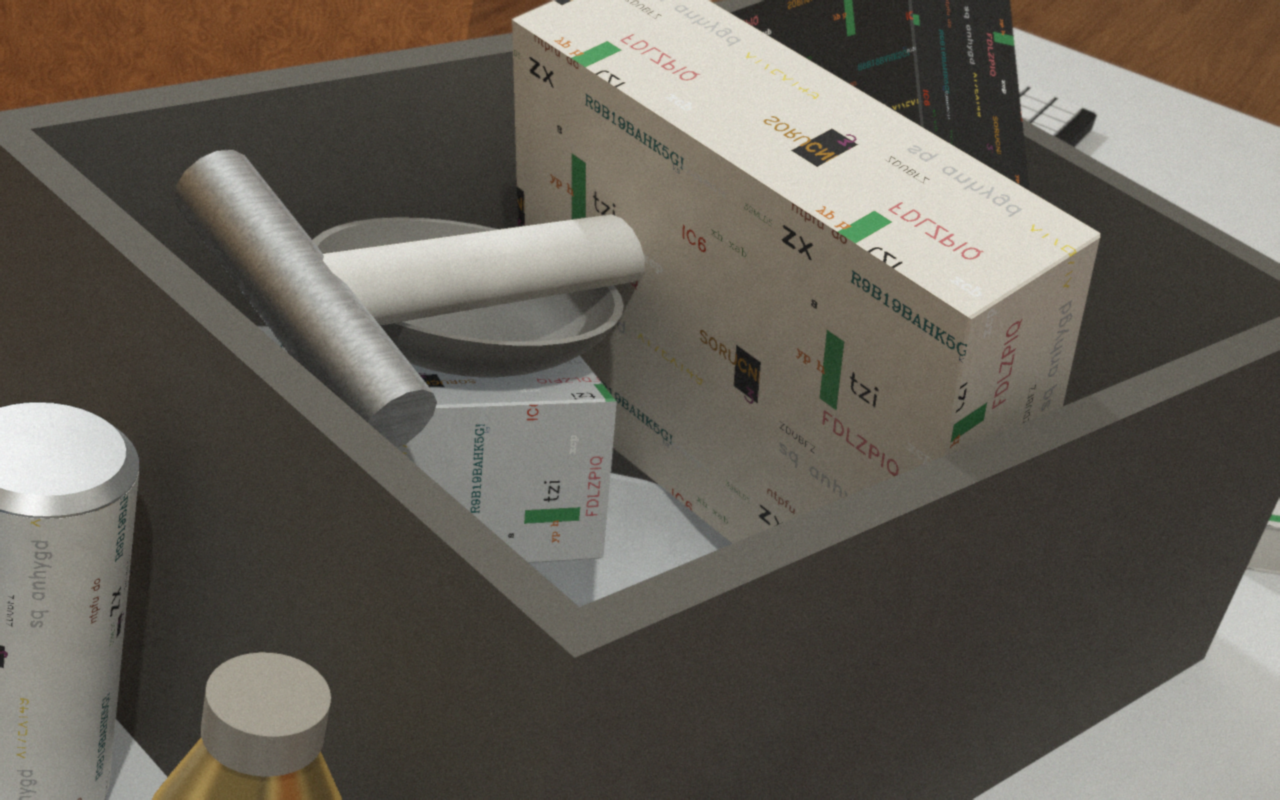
### What's the z-distance of the hammer seen at [383, 283] from the camera?
[a] 24.4 inches
[b] 14.7 inches
a

### What's the z-distance of the box seen at [787, 260] from the camera?
[a] 68.9 inches
[b] 25.1 inches
[c] 114.0 inches
[d] 41.6 inches
b

### What's the z-distance of pixel [465, 790] from the camera?
[a] 20.8 inches
[b] 210.0 inches
[c] 45.0 inches
[d] 97.2 inches
a

### What's the z-distance of pixel [1165, 652] from the camera?
[a] 31.2 inches
[b] 17.4 inches
[c] 9.7 inches
a

### What's the z-distance of pixel [263, 411] from the camera?
[a] 21.9 inches
[b] 44.0 inches
a

